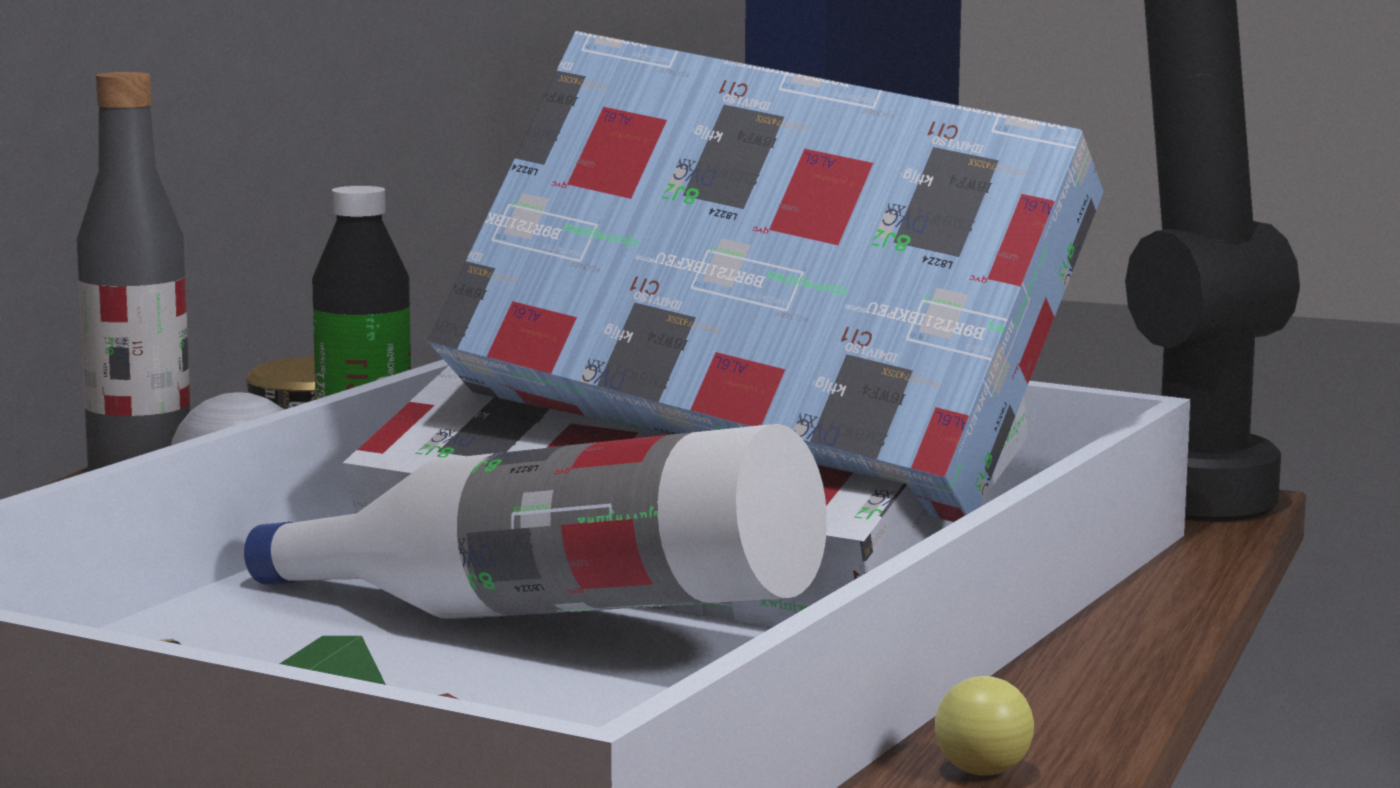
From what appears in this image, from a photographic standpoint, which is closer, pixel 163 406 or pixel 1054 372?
pixel 163 406

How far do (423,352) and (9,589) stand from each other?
3.638m

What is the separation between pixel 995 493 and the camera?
1455mm

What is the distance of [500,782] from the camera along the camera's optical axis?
0.914m

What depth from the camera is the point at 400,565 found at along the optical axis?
121.9 cm

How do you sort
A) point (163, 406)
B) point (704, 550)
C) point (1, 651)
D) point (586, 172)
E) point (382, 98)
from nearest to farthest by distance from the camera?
point (1, 651)
point (704, 550)
point (586, 172)
point (163, 406)
point (382, 98)

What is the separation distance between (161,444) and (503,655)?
15.39 inches

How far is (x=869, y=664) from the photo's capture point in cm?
107.0

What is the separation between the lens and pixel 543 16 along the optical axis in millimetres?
4983

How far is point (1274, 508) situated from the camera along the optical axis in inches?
57.99

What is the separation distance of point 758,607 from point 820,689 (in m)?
0.216

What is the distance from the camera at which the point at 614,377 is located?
4.200 feet

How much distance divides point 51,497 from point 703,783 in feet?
1.315

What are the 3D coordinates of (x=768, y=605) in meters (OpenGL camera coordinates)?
(0.032, -0.099, -1.241)

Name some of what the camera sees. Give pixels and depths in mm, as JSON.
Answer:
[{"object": "box", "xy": [774, 263], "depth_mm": 1280}]

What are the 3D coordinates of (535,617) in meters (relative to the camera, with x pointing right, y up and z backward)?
(-0.079, -0.107, -1.261)

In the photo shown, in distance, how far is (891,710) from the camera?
1.095 meters

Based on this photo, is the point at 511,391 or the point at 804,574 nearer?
the point at 804,574
